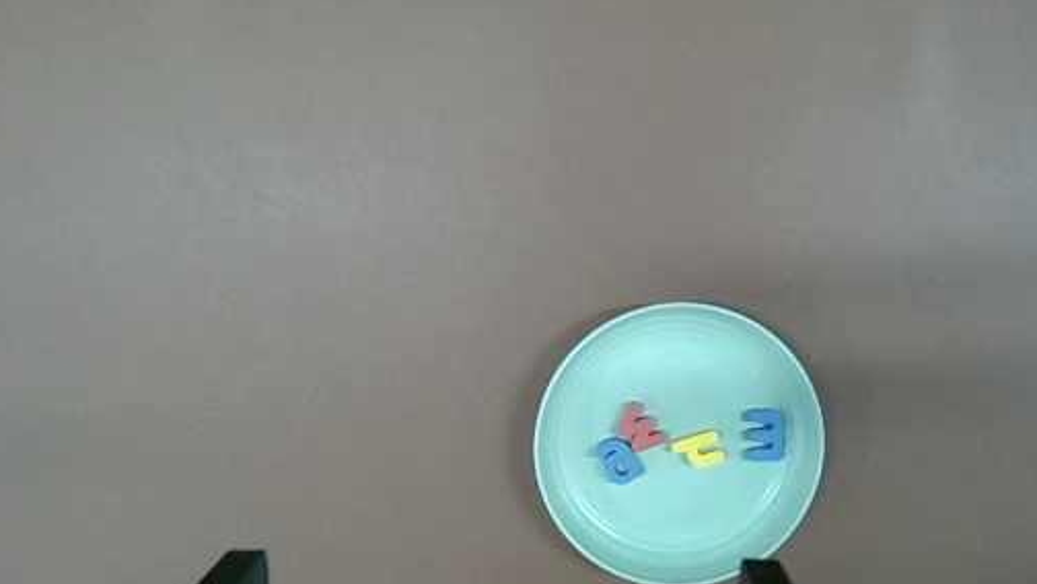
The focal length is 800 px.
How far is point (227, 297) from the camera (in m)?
0.559
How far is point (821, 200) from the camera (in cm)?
56.2
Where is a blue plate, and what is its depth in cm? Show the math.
Location: (665, 502)
Opposite edges: (535, 445), (824, 445)
Apparent span = 824 - 535 = 289 px
Physical span ≈ 19.9 cm
Distance = focal length · physical span / apparent span = 800 · 19.9 / 289 = 55.1 cm
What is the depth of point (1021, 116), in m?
0.560
